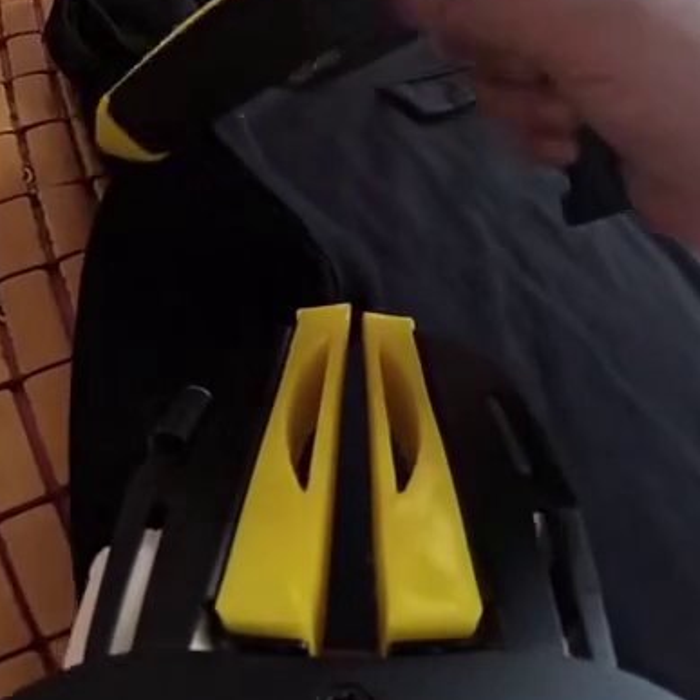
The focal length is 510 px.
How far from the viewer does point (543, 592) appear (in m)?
0.06

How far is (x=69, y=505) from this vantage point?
131 mm

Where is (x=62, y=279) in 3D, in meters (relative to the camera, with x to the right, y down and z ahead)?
(-0.100, -0.023, 0.160)

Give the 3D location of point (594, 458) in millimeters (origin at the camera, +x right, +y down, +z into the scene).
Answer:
(102, 47, 197)

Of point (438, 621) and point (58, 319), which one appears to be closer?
point (438, 621)

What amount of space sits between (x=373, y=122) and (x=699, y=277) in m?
0.22

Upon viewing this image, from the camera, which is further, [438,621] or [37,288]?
[37,288]

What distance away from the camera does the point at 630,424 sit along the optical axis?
21.1 cm

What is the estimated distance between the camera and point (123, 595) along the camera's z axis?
64 mm

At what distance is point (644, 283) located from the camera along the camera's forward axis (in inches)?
9.97

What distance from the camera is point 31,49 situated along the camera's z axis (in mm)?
196

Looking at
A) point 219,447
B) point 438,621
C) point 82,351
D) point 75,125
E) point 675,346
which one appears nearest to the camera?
point 438,621

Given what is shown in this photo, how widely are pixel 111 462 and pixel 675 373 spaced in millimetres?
258

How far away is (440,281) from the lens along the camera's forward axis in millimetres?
210

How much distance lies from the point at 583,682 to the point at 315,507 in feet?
0.15

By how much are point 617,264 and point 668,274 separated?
4.5 centimetres

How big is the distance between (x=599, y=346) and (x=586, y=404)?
0.03 m

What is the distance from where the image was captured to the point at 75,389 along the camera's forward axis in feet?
0.48

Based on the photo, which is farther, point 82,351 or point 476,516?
point 82,351

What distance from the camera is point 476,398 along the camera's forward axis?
0.09 m

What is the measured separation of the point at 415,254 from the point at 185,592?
6.78 inches

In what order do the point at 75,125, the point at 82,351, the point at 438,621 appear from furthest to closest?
the point at 75,125, the point at 82,351, the point at 438,621

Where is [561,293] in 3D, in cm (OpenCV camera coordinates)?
(10.1, -2.6, 22.9)
